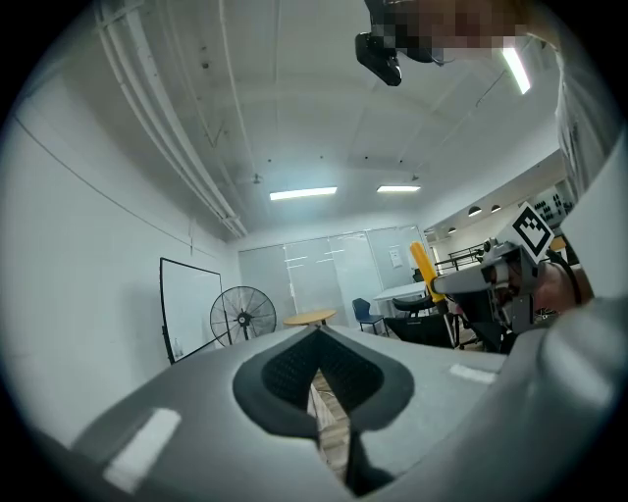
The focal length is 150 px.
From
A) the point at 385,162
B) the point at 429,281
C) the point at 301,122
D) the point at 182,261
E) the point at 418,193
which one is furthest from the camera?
the point at 418,193

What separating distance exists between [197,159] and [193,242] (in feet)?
4.037

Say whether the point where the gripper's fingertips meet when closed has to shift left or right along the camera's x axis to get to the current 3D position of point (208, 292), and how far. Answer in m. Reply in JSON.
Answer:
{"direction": "left", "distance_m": 1.346}

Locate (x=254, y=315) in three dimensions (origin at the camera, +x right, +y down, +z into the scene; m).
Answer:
(-0.708, 0.721, 1.593)

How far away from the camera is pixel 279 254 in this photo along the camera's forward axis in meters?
3.236

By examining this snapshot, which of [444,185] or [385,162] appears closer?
[385,162]

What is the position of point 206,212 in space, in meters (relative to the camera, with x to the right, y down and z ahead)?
(-2.019, -0.773, 2.348)

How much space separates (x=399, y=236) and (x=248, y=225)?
12.973 ft

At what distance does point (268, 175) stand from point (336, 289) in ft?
9.350

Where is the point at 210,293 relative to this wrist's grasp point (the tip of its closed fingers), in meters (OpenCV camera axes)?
(-1.346, 0.458, 1.525)

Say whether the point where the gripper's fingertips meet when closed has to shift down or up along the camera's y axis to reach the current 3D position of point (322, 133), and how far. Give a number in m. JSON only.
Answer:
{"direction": "up", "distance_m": 2.135}

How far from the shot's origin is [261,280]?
3.041 meters

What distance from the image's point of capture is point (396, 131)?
7.175ft

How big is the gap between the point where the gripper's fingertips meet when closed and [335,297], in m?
3.218

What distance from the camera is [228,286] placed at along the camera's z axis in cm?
271.6

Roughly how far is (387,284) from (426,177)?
3.474 m

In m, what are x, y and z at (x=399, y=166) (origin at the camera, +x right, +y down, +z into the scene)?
(2.123, -2.207, 3.120)

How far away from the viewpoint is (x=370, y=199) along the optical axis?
396.0cm

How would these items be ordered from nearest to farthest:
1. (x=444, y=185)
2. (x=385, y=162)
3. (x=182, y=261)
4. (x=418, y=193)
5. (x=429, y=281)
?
(x=429, y=281)
(x=182, y=261)
(x=385, y=162)
(x=444, y=185)
(x=418, y=193)

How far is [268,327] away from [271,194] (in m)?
1.945

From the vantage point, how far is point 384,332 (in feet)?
8.496

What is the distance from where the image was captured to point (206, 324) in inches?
54.21

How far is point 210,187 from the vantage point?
1.555 m

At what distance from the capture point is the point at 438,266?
229.52 inches

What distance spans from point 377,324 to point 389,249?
1934 millimetres

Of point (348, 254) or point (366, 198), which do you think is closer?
point (348, 254)

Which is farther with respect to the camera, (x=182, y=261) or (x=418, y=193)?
(x=418, y=193)
